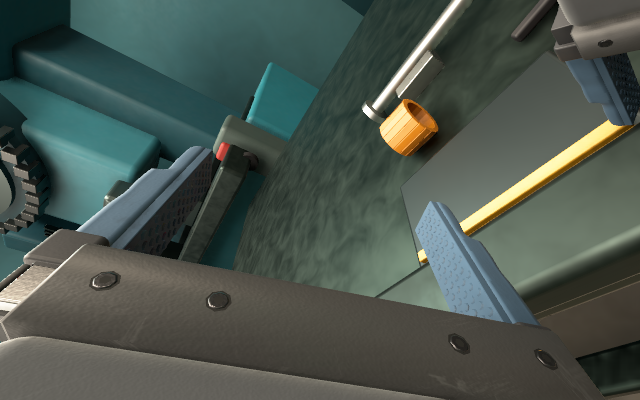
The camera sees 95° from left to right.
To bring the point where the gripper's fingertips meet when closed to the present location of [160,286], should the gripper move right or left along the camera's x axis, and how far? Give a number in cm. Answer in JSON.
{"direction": "left", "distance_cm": 3.1}

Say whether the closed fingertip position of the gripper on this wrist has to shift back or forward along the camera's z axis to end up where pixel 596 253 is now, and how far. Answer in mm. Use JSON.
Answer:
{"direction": "forward", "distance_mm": 21}

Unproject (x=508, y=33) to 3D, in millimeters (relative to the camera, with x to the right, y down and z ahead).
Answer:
(234, -206, 367)

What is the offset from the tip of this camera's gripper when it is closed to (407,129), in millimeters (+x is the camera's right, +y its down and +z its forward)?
(116, -90, 243)

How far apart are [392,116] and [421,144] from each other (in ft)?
0.185

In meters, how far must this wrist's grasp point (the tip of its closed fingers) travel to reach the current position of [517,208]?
0.167

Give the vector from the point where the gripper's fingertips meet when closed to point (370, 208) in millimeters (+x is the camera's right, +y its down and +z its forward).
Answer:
(84, 18, 344)

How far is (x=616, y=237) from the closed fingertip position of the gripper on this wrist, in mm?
169

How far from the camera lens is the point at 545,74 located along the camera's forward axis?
0.928ft

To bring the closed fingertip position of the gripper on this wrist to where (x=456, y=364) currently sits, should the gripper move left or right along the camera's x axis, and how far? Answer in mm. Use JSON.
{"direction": "right", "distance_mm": 26}

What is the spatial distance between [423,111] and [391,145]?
0.073 metres

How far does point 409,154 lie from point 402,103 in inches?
2.82

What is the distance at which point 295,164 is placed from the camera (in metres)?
1.089

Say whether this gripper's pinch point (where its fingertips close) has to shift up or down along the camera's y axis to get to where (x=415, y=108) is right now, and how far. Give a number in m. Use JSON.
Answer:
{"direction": "up", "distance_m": 0.129}

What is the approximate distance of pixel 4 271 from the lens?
3453mm

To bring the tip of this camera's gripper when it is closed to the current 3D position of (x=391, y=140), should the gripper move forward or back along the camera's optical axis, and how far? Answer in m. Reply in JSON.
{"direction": "forward", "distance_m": 0.261}

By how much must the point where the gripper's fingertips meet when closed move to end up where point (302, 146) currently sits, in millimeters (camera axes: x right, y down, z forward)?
(-66, -195, 950)

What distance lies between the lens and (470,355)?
0.061 metres

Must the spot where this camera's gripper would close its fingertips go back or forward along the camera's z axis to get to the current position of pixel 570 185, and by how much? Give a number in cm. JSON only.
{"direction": "forward", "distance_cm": 4.6}

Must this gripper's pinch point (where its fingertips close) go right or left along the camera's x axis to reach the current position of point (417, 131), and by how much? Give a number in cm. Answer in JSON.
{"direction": "right", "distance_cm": 12.9}
